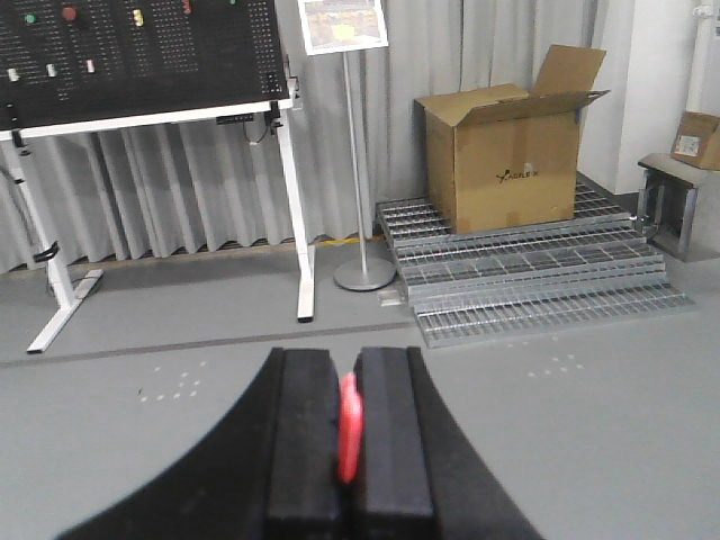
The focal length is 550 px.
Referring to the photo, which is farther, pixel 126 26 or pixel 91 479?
pixel 126 26

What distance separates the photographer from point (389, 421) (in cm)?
9.5

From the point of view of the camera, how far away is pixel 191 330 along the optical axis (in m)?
2.16

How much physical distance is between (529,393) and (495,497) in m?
1.71

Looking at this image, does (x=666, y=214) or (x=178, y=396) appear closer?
(x=178, y=396)

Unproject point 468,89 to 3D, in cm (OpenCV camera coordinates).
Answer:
(58.0, -73.8, 262.3)

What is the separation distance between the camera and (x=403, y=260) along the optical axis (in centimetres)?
219.3

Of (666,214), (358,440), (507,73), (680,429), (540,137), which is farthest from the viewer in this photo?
(507,73)

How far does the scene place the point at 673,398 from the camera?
158.3 cm

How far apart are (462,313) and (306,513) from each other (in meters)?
2.03

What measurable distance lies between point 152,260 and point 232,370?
109.7 centimetres

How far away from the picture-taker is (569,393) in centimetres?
164.2

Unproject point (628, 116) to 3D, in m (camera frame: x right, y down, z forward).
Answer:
(1.289, -0.591, 2.546)

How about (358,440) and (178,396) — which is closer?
(358,440)

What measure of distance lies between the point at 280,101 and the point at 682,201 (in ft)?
5.33

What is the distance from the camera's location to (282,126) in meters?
2.07

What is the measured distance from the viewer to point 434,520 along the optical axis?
0.07 meters

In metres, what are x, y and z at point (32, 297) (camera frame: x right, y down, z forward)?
(-1.422, 0.235, 2.544)

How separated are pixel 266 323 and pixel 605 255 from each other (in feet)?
4.36

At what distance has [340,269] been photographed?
2473 millimetres

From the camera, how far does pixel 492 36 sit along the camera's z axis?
2522 millimetres

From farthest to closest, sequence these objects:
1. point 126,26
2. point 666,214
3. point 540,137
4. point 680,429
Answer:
1. point 666,214
2. point 540,137
3. point 126,26
4. point 680,429

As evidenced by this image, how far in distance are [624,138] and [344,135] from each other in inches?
51.12
